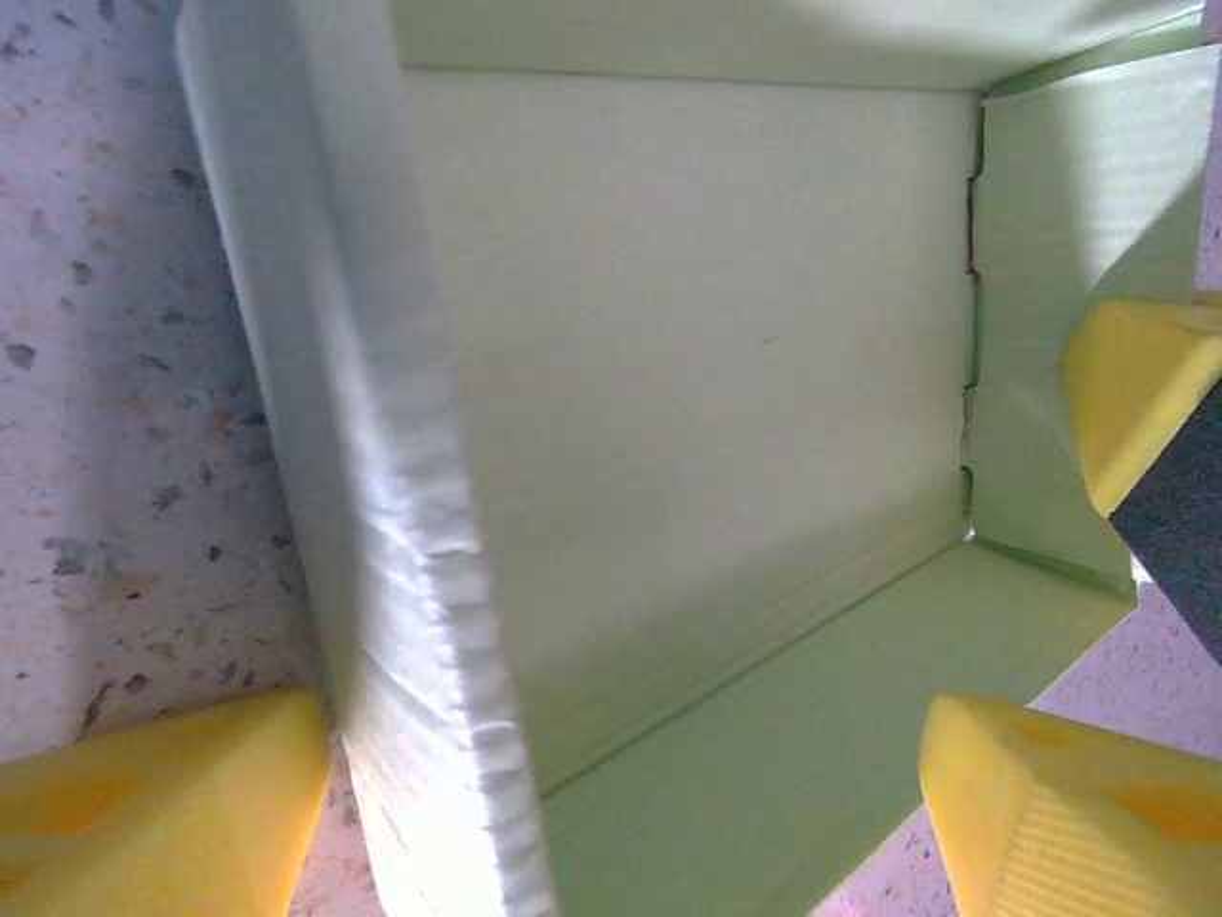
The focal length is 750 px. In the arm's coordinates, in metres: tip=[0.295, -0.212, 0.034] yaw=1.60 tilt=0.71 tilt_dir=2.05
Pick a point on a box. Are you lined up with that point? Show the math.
Box: at (726, 383)
Where the gripper would land if lowered straight down: (530, 666)
Error right in the image ≈ 0.037 m
Error up in the image ≈ 0.040 m
Image right, in the arm's axes = (cos(yaw), sin(yaw)) = (cos(1.60), sin(1.60)) = (-0.029, 1.000)
Image up, in the arm's axes = (-sin(yaw), cos(yaw)) = (-1.000, -0.029)
Move = error right × image right + error up × image up = 0.037 × (-0.029, 1.000) + 0.040 × (-1.000, -0.029) = (-0.041, 0.036) m
Target = tip + move = (0.295, -0.212) + (-0.041, 0.036) = (0.254, -0.176) m
Distance to move = √((-0.041)² + 0.036²) = 0.055 m
Lined up (within 0.02 m)? 0.055 ≥ 0.02, so no
